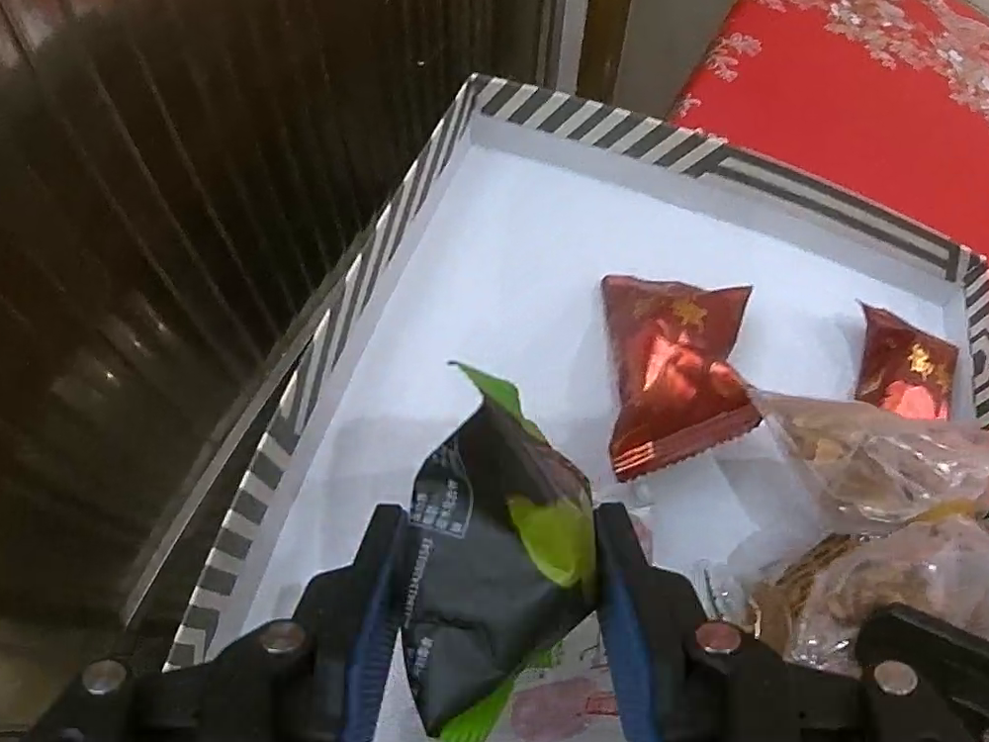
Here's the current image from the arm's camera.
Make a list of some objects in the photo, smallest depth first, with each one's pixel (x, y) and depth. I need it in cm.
1. red candy wrapper: [680, 398], 15.8 cm
2. red candy wrapper: [906, 370], 16.6 cm

